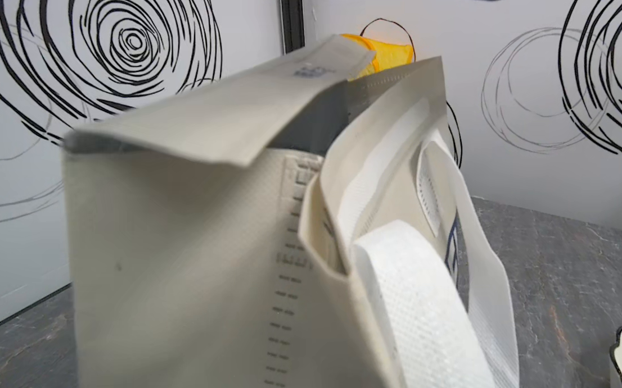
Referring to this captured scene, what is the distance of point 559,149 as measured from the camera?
58.0cm

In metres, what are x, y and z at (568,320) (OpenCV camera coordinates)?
(0.292, 0.136, 0.371)

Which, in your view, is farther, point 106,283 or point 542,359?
point 542,359

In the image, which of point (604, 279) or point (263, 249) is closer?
point (263, 249)

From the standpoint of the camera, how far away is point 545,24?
537 millimetres

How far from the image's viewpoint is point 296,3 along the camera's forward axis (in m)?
0.773

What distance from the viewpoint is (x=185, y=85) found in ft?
2.174

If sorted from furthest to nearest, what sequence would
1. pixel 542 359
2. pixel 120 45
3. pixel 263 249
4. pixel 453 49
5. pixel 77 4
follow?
pixel 453 49 → pixel 120 45 → pixel 77 4 → pixel 542 359 → pixel 263 249

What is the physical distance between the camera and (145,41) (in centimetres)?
60.3

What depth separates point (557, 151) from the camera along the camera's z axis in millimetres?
582

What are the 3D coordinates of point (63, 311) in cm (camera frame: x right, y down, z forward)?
(-26.1, 12.3, 48.3)

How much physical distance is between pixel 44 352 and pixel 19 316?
0.076 meters

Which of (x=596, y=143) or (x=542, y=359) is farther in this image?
(x=596, y=143)

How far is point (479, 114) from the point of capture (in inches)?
25.35

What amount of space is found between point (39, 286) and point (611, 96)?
82.9 centimetres

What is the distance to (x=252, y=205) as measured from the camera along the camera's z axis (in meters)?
0.102

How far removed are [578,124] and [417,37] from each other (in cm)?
31.6

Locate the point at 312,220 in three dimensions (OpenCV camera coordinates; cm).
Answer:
(0.1, 0.6, 9.4)

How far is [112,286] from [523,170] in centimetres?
67.8

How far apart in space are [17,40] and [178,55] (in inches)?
7.52

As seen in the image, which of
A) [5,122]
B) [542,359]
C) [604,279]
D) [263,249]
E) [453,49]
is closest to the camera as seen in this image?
[263,249]

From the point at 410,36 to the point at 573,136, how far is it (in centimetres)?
33.4

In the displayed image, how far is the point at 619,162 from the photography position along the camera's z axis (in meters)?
0.530
